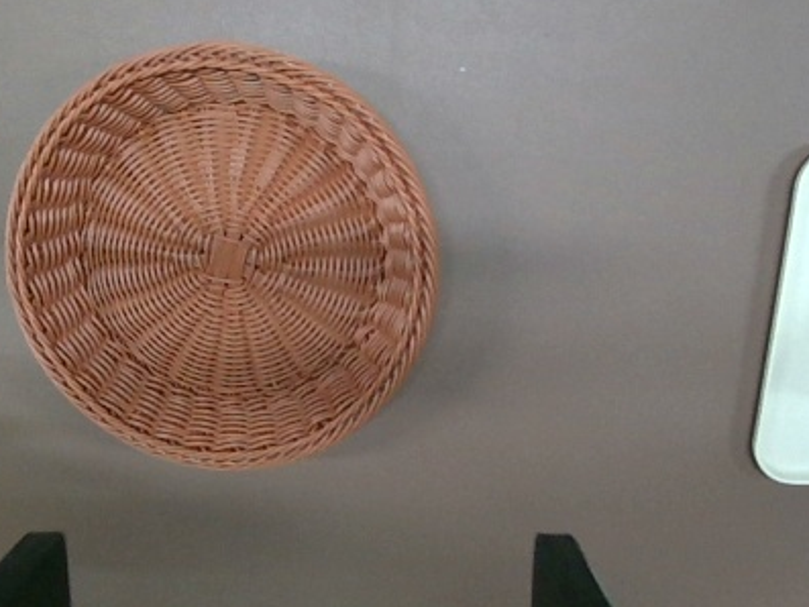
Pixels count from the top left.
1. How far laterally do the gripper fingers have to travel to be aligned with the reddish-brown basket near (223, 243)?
9 centimeters to the left
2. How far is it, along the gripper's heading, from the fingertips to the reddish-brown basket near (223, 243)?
42 centimeters
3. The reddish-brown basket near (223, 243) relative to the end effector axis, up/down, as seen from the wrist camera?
2 centimeters up
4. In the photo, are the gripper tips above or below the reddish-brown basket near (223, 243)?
below
